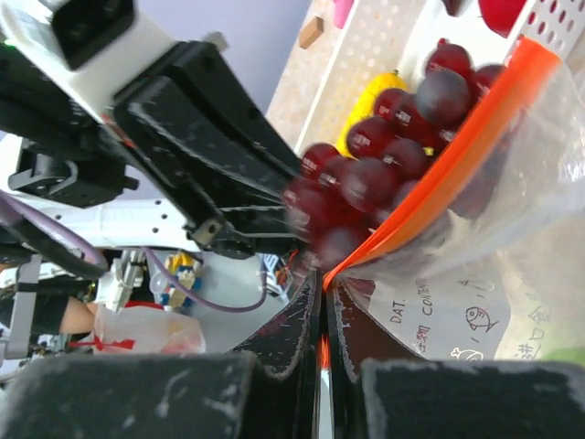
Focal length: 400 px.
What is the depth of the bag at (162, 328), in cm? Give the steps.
Actual span: about 19.5 cm
Opposite edges: (94, 328), (200, 328)
Apparent span = 200 - 94 = 106 px
Depth = focal length * actual span / apparent span = 400 * 19.5 / 106 = 73.6 cm
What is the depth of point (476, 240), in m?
0.15
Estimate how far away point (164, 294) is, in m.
0.88
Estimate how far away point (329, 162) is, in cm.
17.4
